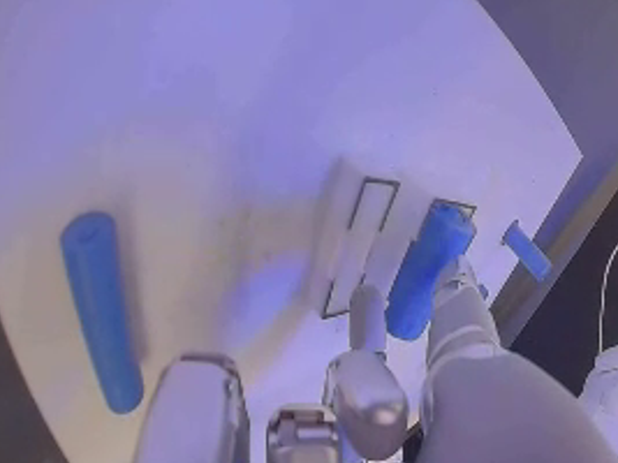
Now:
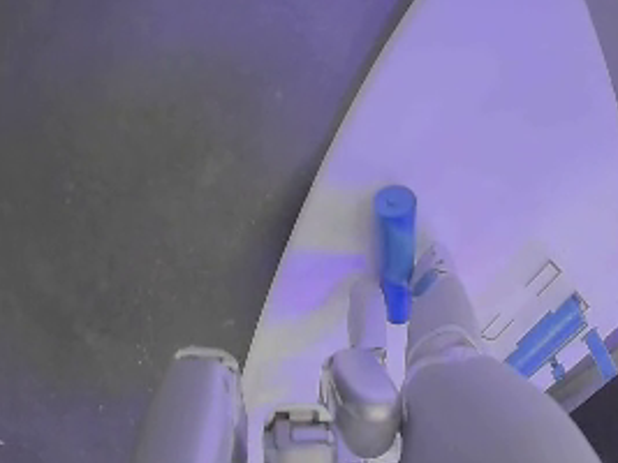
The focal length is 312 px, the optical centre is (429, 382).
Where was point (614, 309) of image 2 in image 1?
[532, 197]
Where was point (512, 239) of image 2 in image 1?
[298, 192]
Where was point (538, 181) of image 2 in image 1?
[284, 97]
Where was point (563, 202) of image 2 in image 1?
[357, 99]
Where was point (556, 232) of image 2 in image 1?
[373, 144]
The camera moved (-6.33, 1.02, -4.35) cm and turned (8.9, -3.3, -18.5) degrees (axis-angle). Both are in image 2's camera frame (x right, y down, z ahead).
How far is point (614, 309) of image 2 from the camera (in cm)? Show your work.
Same point in image 1: (532, 197)
Lens distortion: too large to triangulate
Estimated depth ~ 29.1 cm
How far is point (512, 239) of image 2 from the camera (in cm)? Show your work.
Same point in image 1: (298, 192)
Lens distortion: too large to triangulate
Estimated depth ~ 14.4 cm
